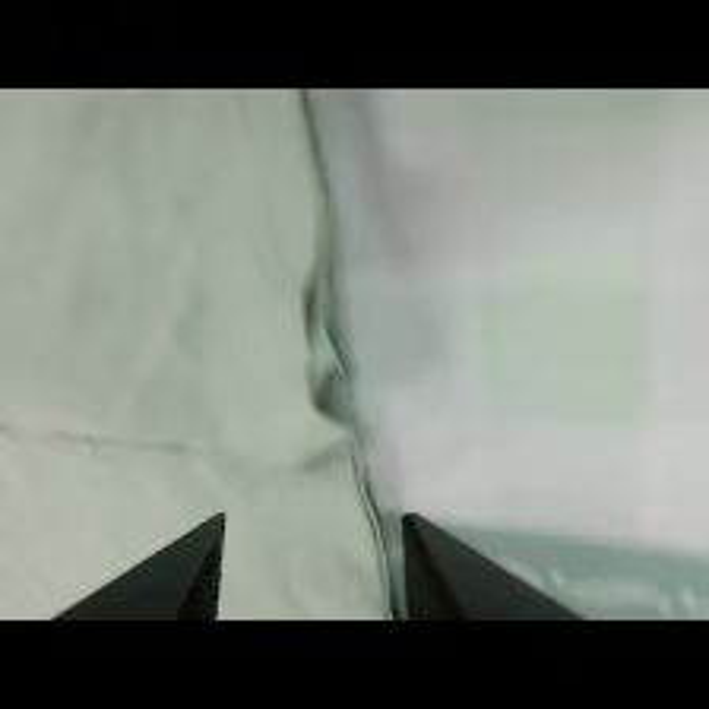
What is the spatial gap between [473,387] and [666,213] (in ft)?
0.23

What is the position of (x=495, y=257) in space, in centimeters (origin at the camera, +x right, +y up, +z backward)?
(4.8, 3.5, -18.7)

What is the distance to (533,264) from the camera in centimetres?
18.3

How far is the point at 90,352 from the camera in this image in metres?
0.28

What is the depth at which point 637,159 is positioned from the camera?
16.0cm

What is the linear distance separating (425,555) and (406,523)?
2.0 centimetres

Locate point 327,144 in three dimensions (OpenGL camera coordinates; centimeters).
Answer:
(0.5, 6.6, -19.2)

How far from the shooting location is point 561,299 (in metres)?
0.18

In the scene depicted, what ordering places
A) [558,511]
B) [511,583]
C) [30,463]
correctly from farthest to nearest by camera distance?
[30,463]
[558,511]
[511,583]

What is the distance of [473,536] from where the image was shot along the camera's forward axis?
24.0cm

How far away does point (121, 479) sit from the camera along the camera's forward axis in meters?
0.32

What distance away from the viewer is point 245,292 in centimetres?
23.1

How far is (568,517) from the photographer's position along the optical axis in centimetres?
22.0

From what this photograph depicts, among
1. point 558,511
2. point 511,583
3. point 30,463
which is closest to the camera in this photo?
point 511,583

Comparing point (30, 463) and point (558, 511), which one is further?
point (30, 463)

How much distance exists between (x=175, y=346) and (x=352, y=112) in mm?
109

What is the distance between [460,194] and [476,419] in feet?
0.22

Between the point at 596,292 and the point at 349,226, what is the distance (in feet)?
0.22

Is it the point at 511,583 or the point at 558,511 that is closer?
the point at 511,583

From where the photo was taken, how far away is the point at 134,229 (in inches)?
9.37

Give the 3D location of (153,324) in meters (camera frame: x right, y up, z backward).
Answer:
(-0.055, 0.025, -0.257)

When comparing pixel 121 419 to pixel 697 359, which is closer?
pixel 697 359

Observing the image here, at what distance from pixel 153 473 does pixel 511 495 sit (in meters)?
0.15
